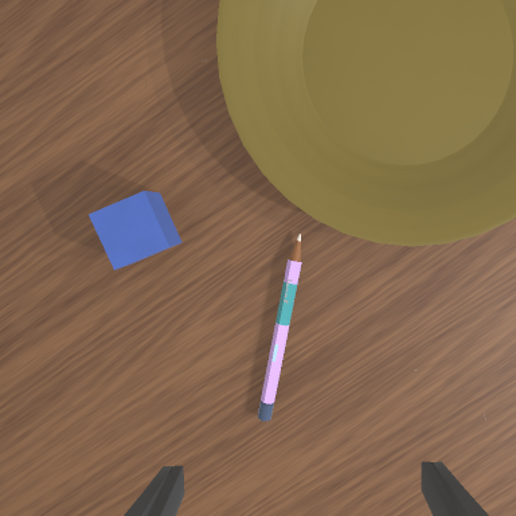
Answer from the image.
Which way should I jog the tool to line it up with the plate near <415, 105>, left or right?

right

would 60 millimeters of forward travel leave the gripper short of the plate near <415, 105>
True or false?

true

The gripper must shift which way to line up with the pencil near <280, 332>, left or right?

left

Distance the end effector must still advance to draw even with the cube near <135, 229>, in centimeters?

approximately 11.2 centimeters

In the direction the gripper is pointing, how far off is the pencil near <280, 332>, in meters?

approximately 0.136 meters

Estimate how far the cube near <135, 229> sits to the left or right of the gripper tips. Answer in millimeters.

left by 79 millimeters

